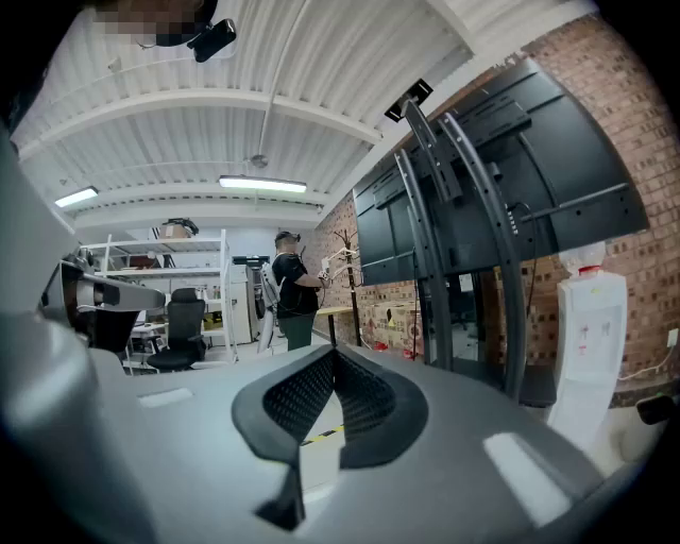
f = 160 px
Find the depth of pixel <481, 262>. Pixel <481, 262> sits about 36.3 centimetres away.
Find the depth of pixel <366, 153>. Pixel <366, 153> sits about 192.2 centimetres away.
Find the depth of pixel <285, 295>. Pixel <285, 295> sits about 131.8 centimetres away.
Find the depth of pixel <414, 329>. Pixel <414, 329> sits about 91.6 centimetres away.
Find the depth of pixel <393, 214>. Pixel <393, 214> sits about 69.8 centimetres away.
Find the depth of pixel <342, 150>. Pixel <342, 150> sits about 184.5 centimetres away.
